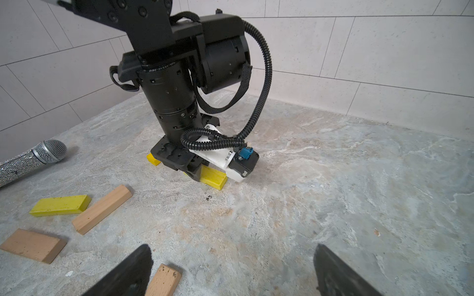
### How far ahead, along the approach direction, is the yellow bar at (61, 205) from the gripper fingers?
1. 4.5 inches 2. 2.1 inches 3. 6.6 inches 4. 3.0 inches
3

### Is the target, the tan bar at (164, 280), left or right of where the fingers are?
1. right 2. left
2

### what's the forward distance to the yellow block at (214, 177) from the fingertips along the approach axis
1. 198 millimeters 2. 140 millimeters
1

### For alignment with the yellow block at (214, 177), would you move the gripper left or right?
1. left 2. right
1

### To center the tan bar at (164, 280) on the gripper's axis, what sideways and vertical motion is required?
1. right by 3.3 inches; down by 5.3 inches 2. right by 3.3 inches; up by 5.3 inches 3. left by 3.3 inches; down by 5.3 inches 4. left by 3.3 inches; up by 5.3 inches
3

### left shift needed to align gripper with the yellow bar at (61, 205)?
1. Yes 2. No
1

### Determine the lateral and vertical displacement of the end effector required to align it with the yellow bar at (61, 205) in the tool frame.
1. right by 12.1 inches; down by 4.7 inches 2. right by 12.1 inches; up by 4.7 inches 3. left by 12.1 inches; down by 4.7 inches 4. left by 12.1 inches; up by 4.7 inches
3

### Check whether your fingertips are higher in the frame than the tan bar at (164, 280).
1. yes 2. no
1

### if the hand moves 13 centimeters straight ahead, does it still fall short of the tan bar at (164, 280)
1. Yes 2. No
2

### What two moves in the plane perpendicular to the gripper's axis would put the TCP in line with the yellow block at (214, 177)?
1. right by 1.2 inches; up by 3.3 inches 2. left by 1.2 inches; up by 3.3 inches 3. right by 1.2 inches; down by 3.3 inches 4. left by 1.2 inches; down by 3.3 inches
4

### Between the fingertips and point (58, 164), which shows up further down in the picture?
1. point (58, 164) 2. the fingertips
2

